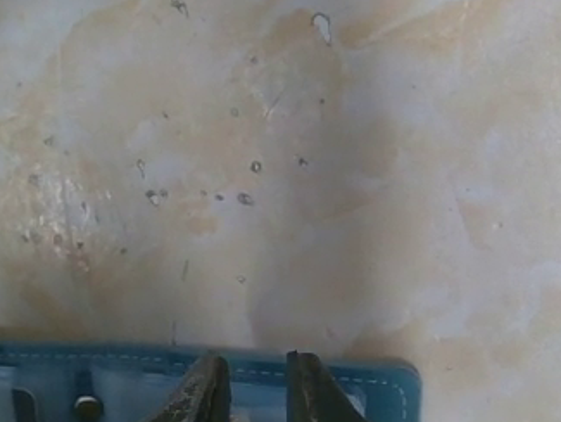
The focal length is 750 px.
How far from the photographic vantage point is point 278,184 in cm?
16.1

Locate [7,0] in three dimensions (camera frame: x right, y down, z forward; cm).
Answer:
(-5.9, -4.5, 16.4)

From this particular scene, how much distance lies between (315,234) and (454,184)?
1.23 inches

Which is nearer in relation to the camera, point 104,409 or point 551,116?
point 551,116

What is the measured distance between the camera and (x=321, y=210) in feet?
0.527

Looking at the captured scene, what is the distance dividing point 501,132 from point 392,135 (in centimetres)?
2.1

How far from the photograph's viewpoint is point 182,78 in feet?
0.526

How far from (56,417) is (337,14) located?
0.116 metres

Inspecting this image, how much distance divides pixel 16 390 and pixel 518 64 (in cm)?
13.7

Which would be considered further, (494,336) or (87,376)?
(87,376)

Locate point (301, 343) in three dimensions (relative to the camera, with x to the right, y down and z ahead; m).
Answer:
(0.005, 0.030, 0.169)

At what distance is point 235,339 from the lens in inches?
6.77

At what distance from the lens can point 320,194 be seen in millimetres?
160

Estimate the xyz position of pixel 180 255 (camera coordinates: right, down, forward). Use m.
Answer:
(-0.023, 0.010, 0.170)

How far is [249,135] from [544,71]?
6.0 centimetres

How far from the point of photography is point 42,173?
0.172 meters

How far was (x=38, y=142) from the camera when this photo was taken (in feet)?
0.559

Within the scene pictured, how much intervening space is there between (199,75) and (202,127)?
0.035ft

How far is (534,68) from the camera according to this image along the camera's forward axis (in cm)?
14.6

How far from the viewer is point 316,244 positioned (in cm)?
16.3
